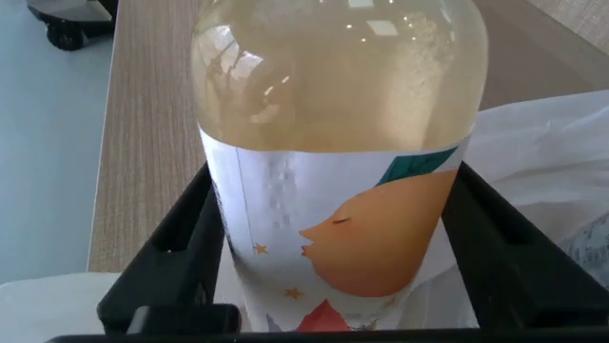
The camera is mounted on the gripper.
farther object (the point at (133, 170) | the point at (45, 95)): The point at (45, 95).
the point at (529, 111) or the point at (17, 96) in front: The point at (529, 111).
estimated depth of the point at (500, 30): 10.6 inches.
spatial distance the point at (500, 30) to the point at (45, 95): 54.7 inches.
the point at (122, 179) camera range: 9.1 inches.
